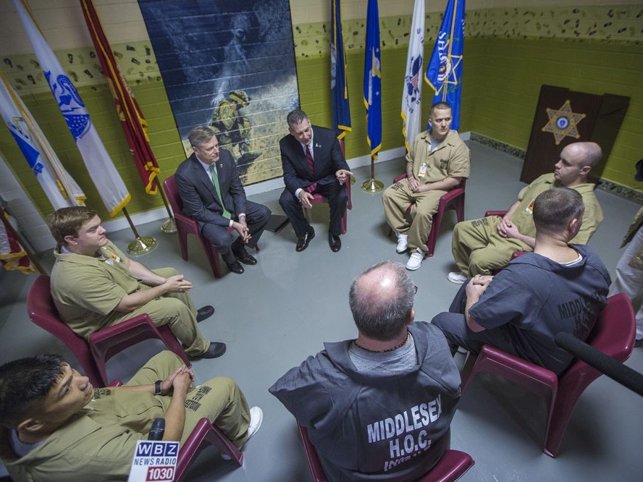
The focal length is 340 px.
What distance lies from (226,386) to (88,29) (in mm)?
3116

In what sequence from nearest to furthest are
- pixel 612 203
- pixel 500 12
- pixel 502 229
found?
1. pixel 502 229
2. pixel 612 203
3. pixel 500 12

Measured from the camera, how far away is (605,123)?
3.45m

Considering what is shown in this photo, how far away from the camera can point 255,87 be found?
373 centimetres

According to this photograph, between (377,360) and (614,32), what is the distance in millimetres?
4230

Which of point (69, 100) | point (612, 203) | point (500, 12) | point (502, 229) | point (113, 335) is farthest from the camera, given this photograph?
point (500, 12)

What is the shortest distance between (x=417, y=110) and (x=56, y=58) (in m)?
3.42

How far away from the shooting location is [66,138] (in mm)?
3250

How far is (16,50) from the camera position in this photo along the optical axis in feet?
9.36

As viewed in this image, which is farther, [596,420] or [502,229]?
[502,229]

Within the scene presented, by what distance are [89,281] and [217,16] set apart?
2.81 meters

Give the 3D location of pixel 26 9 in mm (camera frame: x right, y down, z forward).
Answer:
(-2204, -1736, 2585)

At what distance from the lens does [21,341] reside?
2618 mm

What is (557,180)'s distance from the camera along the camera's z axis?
2285 millimetres

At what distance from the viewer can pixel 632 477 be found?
1.55 m

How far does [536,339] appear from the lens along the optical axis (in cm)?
150

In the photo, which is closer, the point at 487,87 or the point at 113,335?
the point at 113,335

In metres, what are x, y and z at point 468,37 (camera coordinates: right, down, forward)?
(1.97, -2.72, 4.49)

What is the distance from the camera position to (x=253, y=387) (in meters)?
2.11

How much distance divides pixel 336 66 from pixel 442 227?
207 centimetres

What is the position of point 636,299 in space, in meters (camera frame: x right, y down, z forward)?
(2.28, 0.43, 2.40)

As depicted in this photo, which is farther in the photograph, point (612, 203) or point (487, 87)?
point (487, 87)

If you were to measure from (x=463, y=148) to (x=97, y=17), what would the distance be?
324 centimetres
